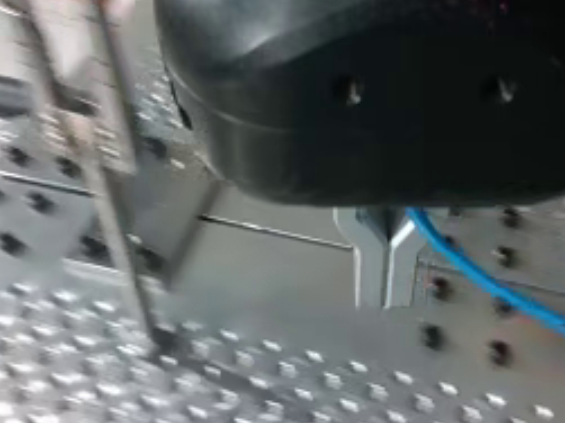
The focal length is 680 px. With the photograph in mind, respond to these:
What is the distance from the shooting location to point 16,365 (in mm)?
302

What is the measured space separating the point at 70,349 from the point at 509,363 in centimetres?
19.5

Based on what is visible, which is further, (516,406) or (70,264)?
(70,264)

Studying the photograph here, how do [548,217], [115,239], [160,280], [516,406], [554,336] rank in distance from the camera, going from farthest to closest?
[548,217], [160,280], [554,336], [516,406], [115,239]

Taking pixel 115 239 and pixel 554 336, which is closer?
pixel 115 239

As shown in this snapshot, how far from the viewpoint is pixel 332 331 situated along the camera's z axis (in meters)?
0.312

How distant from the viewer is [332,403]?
0.934 ft

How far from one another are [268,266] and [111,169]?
12.2 centimetres

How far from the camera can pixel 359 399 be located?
28.6 cm

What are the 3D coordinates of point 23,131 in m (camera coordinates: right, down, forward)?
(-0.151, -0.046, 0.418)

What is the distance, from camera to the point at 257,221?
0.364 metres

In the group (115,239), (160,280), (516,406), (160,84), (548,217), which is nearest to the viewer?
(115,239)

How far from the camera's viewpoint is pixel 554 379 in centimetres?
29.1

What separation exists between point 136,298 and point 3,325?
0.251 feet

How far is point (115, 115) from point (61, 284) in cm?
14.6

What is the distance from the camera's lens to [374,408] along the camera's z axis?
0.283 metres

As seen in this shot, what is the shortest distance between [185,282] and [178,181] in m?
0.070

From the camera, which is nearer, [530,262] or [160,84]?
[530,262]

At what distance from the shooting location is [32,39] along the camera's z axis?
0.209 meters

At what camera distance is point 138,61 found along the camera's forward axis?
472mm

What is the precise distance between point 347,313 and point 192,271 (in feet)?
0.262

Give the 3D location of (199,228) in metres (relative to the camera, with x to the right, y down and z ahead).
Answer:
(-0.043, 0.009, 0.361)

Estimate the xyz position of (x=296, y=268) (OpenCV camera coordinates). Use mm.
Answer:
(7, 29, 340)
